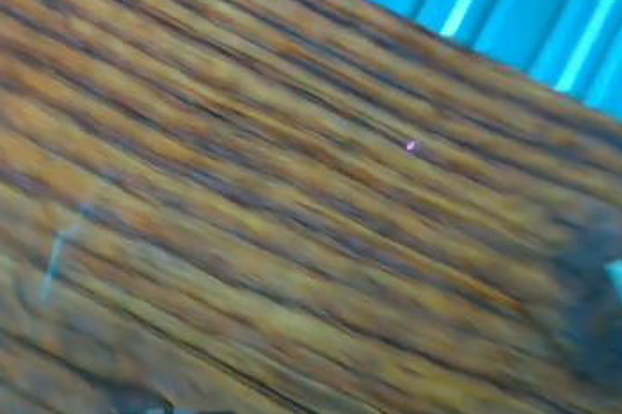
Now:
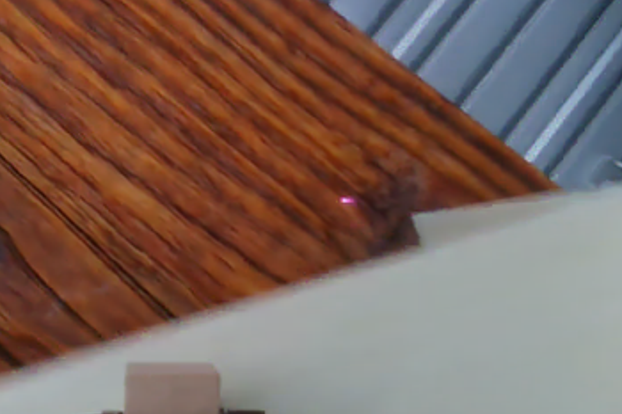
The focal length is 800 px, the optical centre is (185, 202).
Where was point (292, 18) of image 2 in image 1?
[437, 77]
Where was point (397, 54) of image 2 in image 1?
[563, 85]
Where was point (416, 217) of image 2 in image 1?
[614, 267]
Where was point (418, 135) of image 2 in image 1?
[602, 176]
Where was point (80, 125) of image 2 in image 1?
[221, 261]
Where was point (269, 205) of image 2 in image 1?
[450, 296]
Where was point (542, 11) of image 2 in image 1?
out of view
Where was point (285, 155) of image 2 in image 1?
[457, 236]
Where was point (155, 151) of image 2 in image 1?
[311, 270]
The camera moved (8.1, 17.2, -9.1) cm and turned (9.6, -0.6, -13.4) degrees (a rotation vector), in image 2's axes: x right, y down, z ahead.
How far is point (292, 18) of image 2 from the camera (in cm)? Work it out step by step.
Match in image 1: (437, 77)
Lens distortion: small
Without the rotation = (437, 77) rotated by (-9.6, 0.6, 13.4) degrees = (451, 273)
Shift in y = 273 - 18 = 255 px
Pixels from centre = 273 - 202 = 71 px
Depth = (focal length * move down - pixels from centre * move ahead) / shift = (800 * 17.2 - 71 * (-9.1)) / 255 = (13760 - (-646.1)) / 255 = 14406.1 / 255 = 56.5 cm
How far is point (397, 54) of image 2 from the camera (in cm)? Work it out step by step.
Match in image 1: (563, 85)
Lens distortion: small
Without the rotation = (563, 85) rotated by (-9.6, 0.6, 13.4) degrees = (574, 310)
Shift in y = 310 - 54 = 256 px
Pixels from centre = 310 - 202 = 108 px
Depth = (focal length * move down - pixels from centre * move ahead) / shift = (800 * 17.2 - 108 * (-9.1)) / 256 = (13760 - (-982.8)) / 256 = 14742.8 / 256 = 57.6 cm
